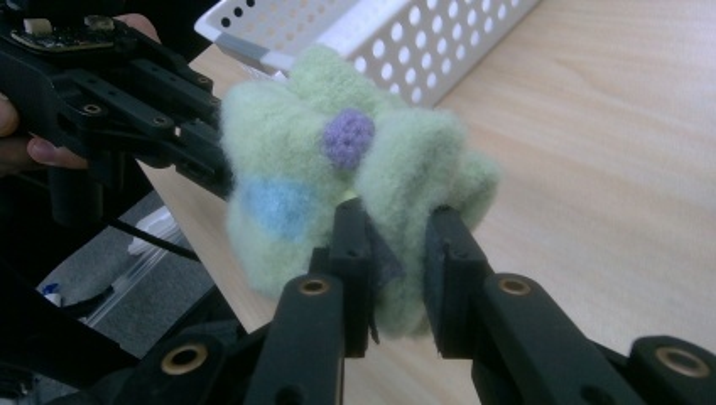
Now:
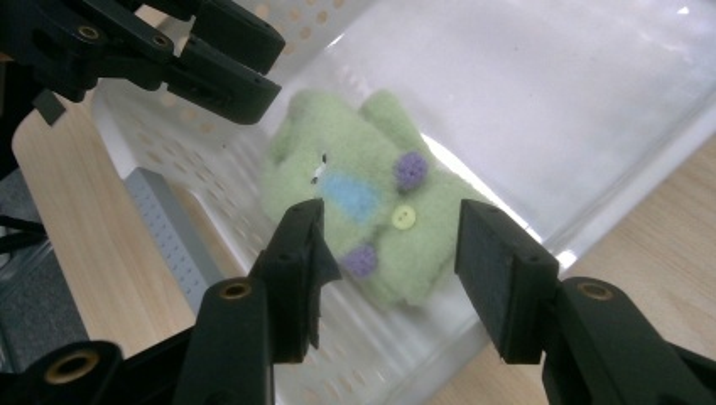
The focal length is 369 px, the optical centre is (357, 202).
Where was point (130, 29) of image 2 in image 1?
moved
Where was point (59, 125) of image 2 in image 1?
hidden
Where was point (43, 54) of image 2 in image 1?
moved
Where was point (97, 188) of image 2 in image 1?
hidden
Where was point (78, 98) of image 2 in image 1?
moved
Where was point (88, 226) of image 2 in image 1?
hidden
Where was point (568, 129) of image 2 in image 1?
out of view
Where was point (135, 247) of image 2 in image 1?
hidden
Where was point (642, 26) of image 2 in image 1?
out of view
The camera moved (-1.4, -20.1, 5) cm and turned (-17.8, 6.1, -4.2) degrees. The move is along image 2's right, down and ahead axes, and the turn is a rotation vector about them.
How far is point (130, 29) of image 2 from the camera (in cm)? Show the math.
Match in image 1: it moved, so can't triangulate
Estimated depth ≈ 12.0 cm
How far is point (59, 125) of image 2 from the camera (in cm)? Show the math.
Match in image 1: hidden, so can't triangulate
Estimated depth ≈ 32.9 cm
